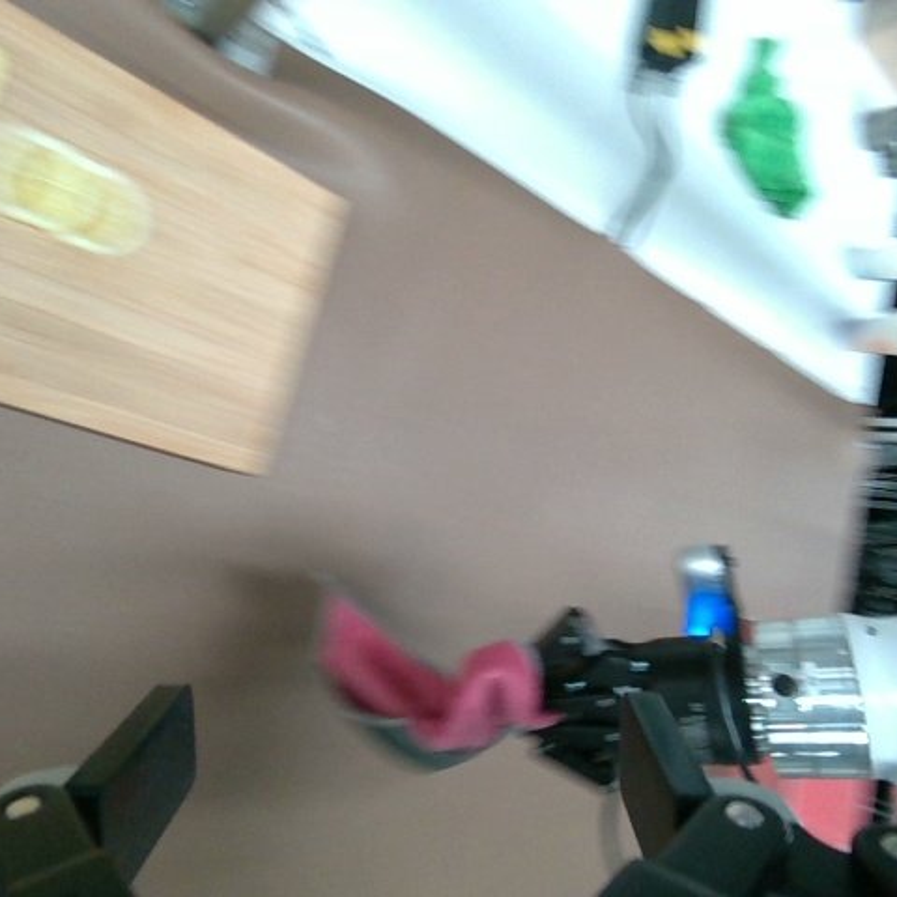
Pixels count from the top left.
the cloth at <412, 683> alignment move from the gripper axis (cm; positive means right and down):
-1.5, 9.1
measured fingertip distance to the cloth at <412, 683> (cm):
26.6
